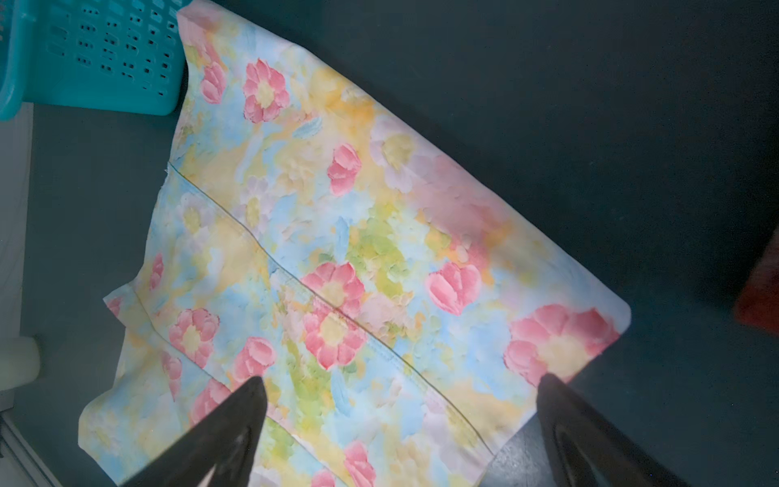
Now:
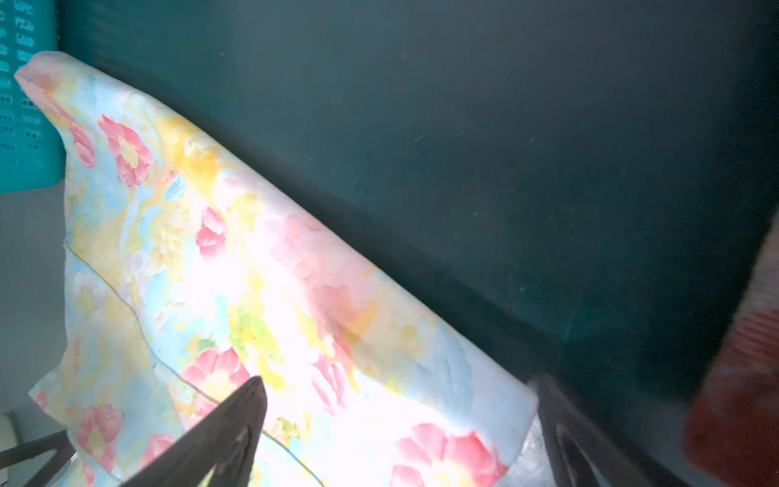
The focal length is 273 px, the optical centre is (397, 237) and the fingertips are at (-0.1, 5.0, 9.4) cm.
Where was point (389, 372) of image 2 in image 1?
[525, 266]
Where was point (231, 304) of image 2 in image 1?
[353, 227]
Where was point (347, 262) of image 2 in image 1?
[487, 193]
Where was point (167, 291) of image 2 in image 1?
[296, 211]
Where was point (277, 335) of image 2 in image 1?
[403, 249]
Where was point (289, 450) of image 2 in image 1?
[393, 349]
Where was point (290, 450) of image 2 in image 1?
[393, 349]
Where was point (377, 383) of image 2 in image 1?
[511, 275]
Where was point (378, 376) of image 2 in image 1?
[514, 269]
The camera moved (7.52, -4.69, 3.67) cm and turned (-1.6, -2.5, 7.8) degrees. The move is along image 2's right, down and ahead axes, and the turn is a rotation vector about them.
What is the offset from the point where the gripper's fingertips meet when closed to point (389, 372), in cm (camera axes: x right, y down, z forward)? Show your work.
Same point in image 1: (525, 266)
Lens distortion: small
Without the rotation = (525, 266) rotated by (1.6, 2.5, -7.8) degrees = (542, 240)
Parallax in x = 542 − 389 = 153 px
Pixels from centre = 542 − 397 = 145 px
Depth = (focal length × move right − pixels from centre × move ahead) / parallax = (273 × 7.52 − 145 × 3.67) / 153 = (2052.96 − 532.15) / 153 = 1520.81 / 153 = 9.9 cm
Right of the camera ≈ -0.3 cm
Down from the camera ≈ 4.6 cm
Offset = (right, down, depth) − fingertips = (-0.3, 4.6, 9.9) − (-0.1, 5.0, 9.4) = (-0.2, -0.4, 0.5) cm
Between the fingers? maybe
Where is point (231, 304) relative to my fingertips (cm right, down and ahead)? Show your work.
Same point in image 1: (353, 227)
Lens distortion: small
Without the rotation = (353, 227) rotated by (1.6, 2.5, -7.8) degrees = (364, 225)
Parallax in x = 364 − 231 = 133 px
Pixels from centre = 364 − 397 = -33 px
Depth = (focal length × move right − pixels from centre × move ahead) / parallax = (273 × 7.52 − (-33) × 3.67) / 133 = (2052.96 − (-121.11)) / 133 = 2174.07 / 133 = 16.3 cm
Right of the camera ≈ -10.0 cm
Down from the camera ≈ 3.8 cm
Offset = (right, down, depth) − fingertips = (-10.0, 3.8, 16.3) − (-0.1, 5.0, 9.4) = (-9.9, -1.2, 6.9) cm
Between the fingers? no
